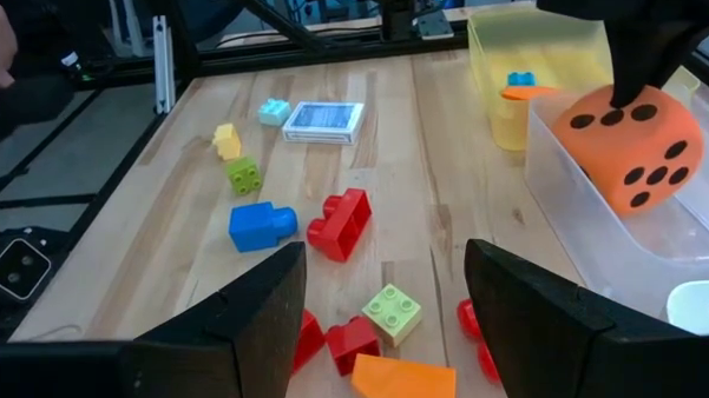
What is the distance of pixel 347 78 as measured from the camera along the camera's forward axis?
0.595 m

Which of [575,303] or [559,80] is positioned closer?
[575,303]

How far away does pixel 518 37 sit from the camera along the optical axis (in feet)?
1.905

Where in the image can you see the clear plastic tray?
(643, 240)

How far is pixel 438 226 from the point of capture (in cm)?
35.7

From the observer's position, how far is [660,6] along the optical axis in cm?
24.2

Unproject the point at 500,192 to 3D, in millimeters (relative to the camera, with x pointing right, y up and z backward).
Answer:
(145, 6, -378)

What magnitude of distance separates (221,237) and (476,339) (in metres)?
0.254

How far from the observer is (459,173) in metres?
0.406

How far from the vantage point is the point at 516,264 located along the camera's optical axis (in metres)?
0.086

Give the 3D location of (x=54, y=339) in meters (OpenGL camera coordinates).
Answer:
(-0.251, -0.118, -0.320)

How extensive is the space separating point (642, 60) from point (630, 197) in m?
0.105

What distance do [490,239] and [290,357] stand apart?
0.285 m

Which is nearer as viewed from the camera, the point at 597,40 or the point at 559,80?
the point at 559,80

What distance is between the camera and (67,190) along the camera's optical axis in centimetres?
217.6

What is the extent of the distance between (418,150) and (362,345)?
0.834 ft

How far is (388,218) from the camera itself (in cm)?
37.2

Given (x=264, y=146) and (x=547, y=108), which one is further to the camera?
(x=264, y=146)
